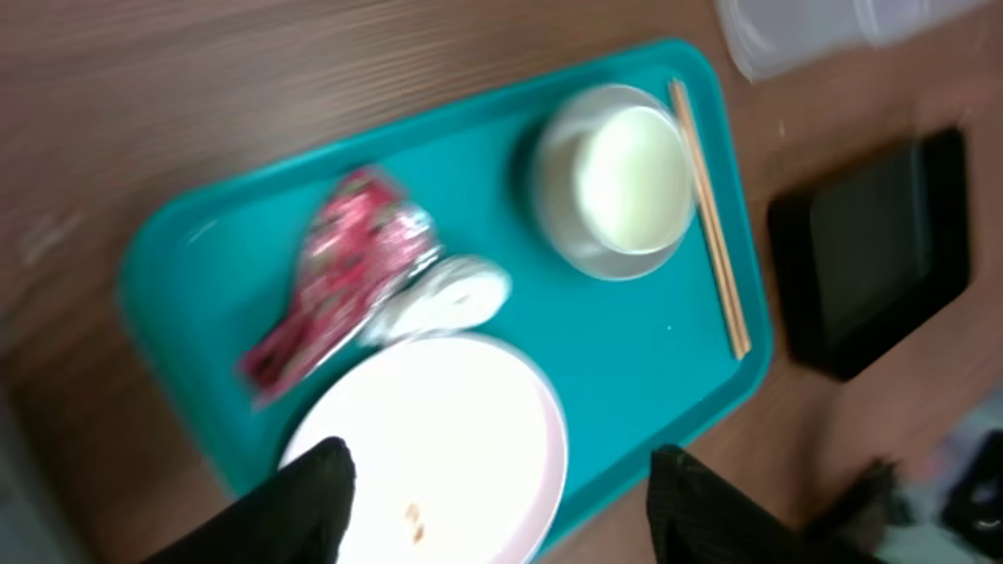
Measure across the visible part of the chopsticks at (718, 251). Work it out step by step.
Real span ≈ 24.7 cm
Endpoints: (678, 81), (743, 358)
Span in the image = √((743 - 678)² + (358 - 81)²) = 285 px
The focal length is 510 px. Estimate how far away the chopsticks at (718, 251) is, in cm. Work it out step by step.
Distance = focal length × real span / span in the image = 510 × 24.7 / 285 = 44.2 cm
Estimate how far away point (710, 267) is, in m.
0.430
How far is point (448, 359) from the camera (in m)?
0.310
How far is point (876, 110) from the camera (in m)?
0.528
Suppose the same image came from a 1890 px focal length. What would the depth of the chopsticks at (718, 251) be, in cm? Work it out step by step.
Distance = focal length × real span / span in the image = 1890 × 24.7 / 285 = 163.8 cm
